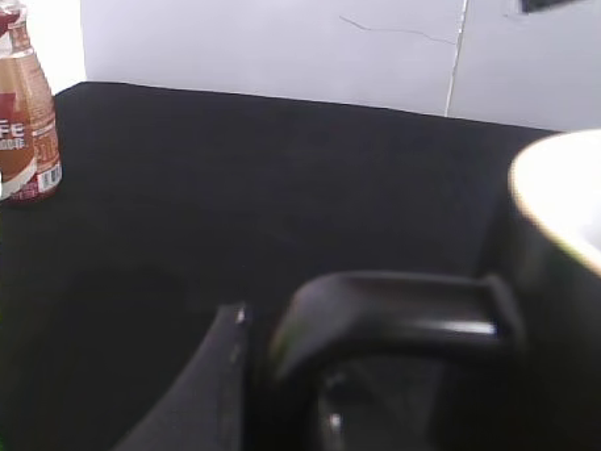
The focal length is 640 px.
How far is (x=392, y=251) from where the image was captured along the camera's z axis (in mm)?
424

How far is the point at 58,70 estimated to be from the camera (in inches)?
25.96

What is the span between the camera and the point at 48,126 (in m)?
0.444

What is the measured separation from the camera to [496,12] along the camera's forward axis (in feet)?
2.029

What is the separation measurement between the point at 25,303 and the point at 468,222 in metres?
0.297

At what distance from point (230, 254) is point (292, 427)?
1.060ft

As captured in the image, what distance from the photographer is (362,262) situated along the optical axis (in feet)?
1.346

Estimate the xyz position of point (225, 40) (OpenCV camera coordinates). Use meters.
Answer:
(-0.079, -0.197, 0.673)

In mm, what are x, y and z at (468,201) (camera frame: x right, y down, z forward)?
(126, -18, 497)

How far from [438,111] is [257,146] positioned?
0.218 metres

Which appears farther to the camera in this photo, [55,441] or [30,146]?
[30,146]

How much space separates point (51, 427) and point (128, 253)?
0.140 metres

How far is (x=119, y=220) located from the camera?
43.3 centimetres

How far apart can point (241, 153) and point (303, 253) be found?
0.164 m

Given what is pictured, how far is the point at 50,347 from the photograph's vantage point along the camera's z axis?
1.045 ft

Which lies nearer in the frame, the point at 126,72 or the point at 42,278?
the point at 42,278

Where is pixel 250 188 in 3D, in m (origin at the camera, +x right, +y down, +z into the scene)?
(-0.038, -0.028, 0.490)

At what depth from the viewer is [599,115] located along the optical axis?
64.9cm

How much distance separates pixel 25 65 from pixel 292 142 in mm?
238

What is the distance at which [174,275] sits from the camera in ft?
1.249

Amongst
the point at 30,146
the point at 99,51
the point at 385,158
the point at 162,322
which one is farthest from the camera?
the point at 99,51

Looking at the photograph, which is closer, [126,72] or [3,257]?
[3,257]

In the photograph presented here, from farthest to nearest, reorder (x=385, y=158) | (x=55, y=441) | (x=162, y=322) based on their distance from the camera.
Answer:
(x=385, y=158) > (x=162, y=322) > (x=55, y=441)
